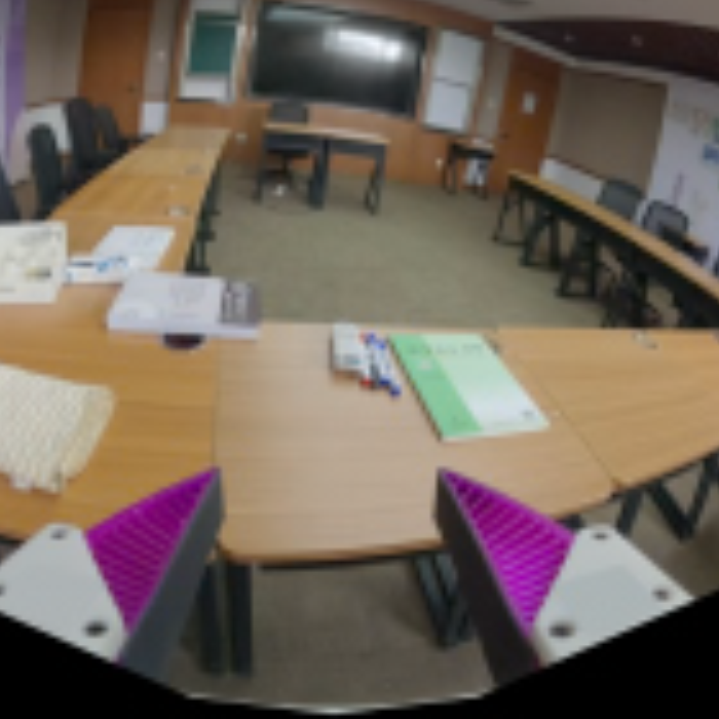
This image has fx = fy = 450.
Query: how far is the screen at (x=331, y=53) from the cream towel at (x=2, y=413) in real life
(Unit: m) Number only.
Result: 5.80
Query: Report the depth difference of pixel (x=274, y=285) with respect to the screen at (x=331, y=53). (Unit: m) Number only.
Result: -2.08
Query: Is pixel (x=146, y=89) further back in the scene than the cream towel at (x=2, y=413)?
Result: yes
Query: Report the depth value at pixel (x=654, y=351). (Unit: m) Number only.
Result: 1.07
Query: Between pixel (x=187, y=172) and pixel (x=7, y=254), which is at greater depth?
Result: pixel (x=187, y=172)
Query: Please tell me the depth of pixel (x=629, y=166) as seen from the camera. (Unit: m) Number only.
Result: 4.82
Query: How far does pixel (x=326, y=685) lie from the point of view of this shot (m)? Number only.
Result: 0.91
